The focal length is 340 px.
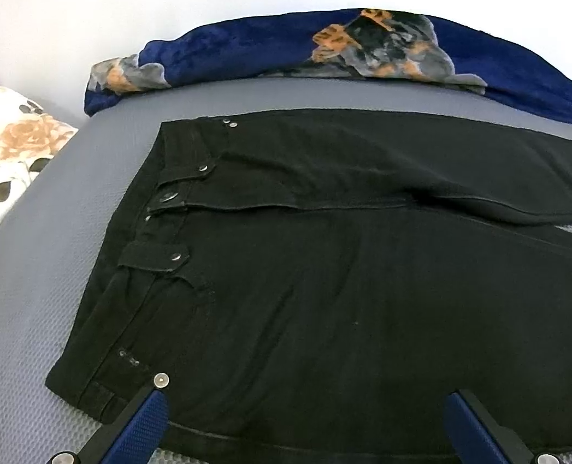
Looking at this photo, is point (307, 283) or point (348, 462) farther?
point (307, 283)

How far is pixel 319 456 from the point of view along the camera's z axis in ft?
0.482

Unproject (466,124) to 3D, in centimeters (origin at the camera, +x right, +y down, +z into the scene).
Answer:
(23.6, -15.5, 39.1)

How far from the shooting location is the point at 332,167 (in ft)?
0.948

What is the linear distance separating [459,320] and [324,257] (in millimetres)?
104

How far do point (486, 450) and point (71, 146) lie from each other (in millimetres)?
603

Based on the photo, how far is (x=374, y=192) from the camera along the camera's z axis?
0.270 m

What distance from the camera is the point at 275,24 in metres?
0.462

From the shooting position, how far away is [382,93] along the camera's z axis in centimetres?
45.8

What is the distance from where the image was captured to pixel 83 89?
640mm

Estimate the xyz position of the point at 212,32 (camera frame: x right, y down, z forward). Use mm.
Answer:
(-122, -336, 480)

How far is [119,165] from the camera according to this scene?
1.249 feet

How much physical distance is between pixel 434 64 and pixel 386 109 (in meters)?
0.140

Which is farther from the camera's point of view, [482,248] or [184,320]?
[482,248]

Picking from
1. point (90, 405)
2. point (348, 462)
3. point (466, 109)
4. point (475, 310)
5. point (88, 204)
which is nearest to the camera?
point (348, 462)

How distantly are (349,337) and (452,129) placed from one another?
31.9cm

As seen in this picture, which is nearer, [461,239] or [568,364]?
[568,364]

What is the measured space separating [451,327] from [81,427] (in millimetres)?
256

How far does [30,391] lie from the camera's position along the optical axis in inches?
7.19

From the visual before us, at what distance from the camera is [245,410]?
0.167m

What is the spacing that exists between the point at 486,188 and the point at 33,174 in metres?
0.611

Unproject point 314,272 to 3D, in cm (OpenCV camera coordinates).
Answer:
(2.0, 2.8, 22.9)

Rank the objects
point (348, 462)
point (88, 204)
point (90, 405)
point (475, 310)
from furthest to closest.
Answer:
point (88, 204) → point (475, 310) → point (90, 405) → point (348, 462)
